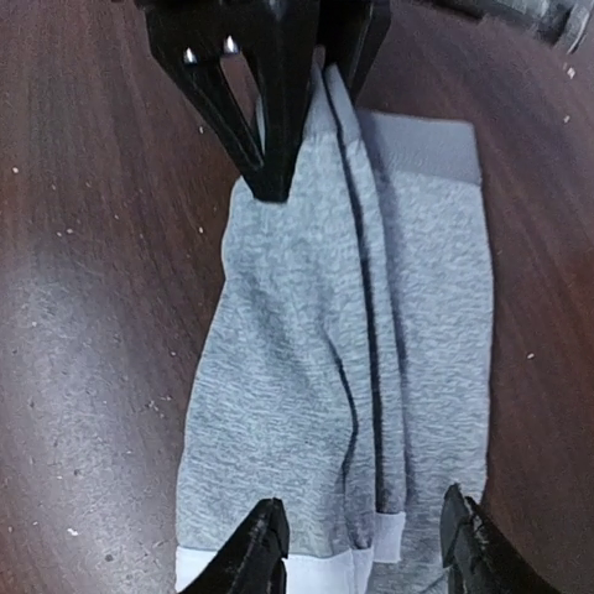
Prompt: What advance is still needed to bring the fingertips level with the cloth at (338, 405) (cm)?
Response: 5.8

Prompt: What's the horizontal offset of the cloth at (338, 405) from the tool tip in this view (cm)? Positive means left.
Response: 1.0

